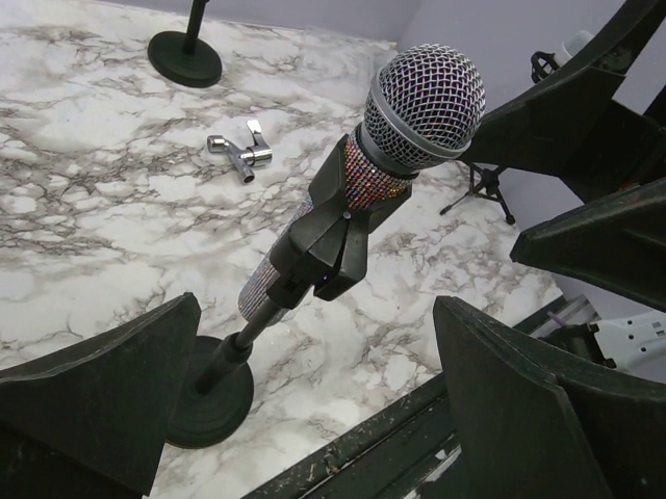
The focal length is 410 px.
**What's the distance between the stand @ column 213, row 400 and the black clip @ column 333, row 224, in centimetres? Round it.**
30 cm.

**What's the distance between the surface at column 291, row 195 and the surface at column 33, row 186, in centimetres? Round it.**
31 cm.

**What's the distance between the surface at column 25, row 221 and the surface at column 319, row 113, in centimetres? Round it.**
48 cm.

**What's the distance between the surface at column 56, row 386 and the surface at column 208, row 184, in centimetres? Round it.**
50 cm.

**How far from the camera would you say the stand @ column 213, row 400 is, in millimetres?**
404 mm.

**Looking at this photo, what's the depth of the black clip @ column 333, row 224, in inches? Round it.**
7 in.

